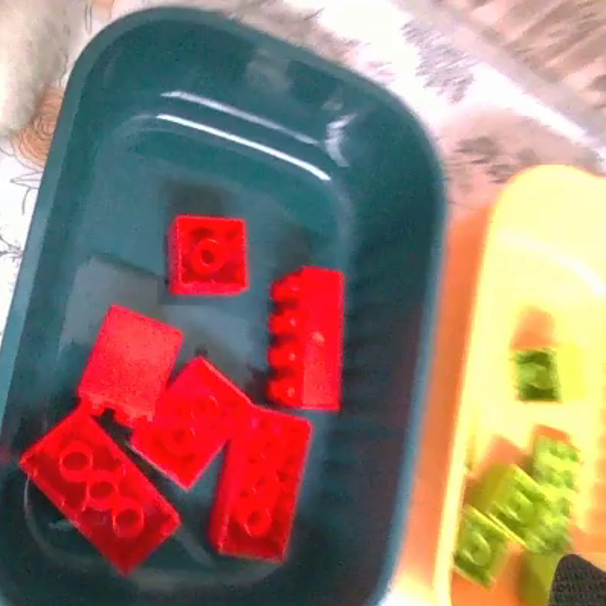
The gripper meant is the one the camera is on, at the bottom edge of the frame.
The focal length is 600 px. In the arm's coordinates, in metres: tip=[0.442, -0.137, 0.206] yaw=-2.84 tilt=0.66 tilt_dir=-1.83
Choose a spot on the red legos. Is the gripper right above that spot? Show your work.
Red legos: at (199, 426)
Where the gripper would land: (109, 489)
Gap right in the picture ≈ 0.037 m
Gap up in the picture ≈ 0.025 m
Picture right, in the arm's axes = (cos(yaw), sin(yaw)) = (cos(-2.84), sin(-2.84)) = (-0.955, -0.297)
Picture up, in the arm's axes = (-sin(yaw), cos(yaw)) = (0.297, -0.955)
Move = gap right × picture right + gap up × picture up = 0.037 × (-0.955, -0.297) + 0.025 × (0.297, -0.955) = (-0.028, -0.035) m
Goal = tip + move = (0.442, -0.137) + (-0.028, -0.035) = (0.414, -0.172) m
Length of the move = √((-0.028)² + (-0.035)²) = 0.045 m
Lined up (within 0.02 m)? 0.045 ≥ 0.02, so no
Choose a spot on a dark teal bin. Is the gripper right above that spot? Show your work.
Dark teal bin: at (408, 229)
Where the gripper would land: (109, 489)
Gap right in the picture ≈ 0.132 m
Gap up in the picture ≈ 0.114 m
Picture right, in the arm's axes = (cos(yaw), sin(yaw)) = (cos(-2.84), sin(-2.84)) = (-0.955, -0.297)
Picture up, in the arm's axes = (-sin(yaw), cos(yaw)) = (0.297, -0.955)
Move = gap right × picture right + gap up × picture up = 0.132 × (-0.955, -0.297) + 0.114 × (0.297, -0.955) = (-0.092, -0.148) m
Goal = tip + move = (0.442, -0.137) + (-0.092, -0.148) = (0.350, -0.285) m
Length of the move = √((-0.092)² + (-0.148)²) = 0.174 m
Lined up (within 0.02 m)? 0.174 ≥ 0.02, so no
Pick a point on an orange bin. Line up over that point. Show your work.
Orange bin: at (475, 351)
Where the gripper would land: (109, 489)
Gap right in the picture ≈ 0.151 m
Gap up in the picture ≈ 0.056 m
Picture right, in the arm's axes = (cos(yaw), sin(yaw)) = (cos(-2.84), sin(-2.84)) = (-0.955, -0.297)
Picture up, in the arm's axes = (-sin(yaw), cos(yaw)) = (0.297, -0.955)
Move = gap right × picture right + gap up × picture up = 0.151 × (-0.955, -0.297) + 0.056 × (0.297, -0.955) = (-0.128, -0.098) m
Goal = tip + move = (0.442, -0.137) + (-0.128, -0.098) = (0.314, -0.235) m
Length of the move = √((-0.128)² + (-0.098)²) = 0.161 m
Already lined up (within 0.02 m)? 0.161 ≥ 0.02, so no
